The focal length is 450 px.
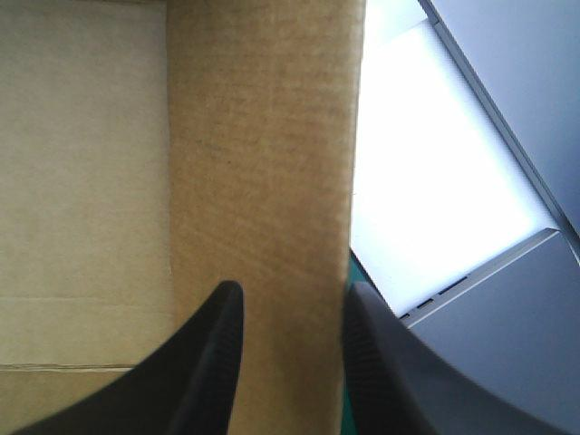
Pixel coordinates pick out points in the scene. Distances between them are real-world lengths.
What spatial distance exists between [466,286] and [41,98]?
25.6cm

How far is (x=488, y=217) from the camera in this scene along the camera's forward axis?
0.902 ft

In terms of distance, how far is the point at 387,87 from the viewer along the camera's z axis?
26.4 centimetres

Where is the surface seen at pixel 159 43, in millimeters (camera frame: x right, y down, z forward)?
(-62, -73, 216)

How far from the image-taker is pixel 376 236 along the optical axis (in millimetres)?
274

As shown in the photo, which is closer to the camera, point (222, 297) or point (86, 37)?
point (222, 297)

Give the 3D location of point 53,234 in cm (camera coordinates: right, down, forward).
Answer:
(-11.7, 1.9, 22.5)

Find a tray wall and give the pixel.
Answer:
(264, 181)

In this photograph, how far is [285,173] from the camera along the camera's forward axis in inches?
5.34

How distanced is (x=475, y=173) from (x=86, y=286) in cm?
22.8

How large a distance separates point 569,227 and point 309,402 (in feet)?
0.72

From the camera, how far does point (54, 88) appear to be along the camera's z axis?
8.53 inches

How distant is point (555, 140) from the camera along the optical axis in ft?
0.86

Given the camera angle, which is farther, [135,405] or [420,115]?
[420,115]

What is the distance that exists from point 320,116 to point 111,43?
144 millimetres

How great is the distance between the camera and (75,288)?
0.23 meters

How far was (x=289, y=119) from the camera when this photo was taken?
0.13 m

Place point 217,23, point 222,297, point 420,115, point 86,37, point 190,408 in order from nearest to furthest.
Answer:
point 190,408
point 222,297
point 217,23
point 86,37
point 420,115
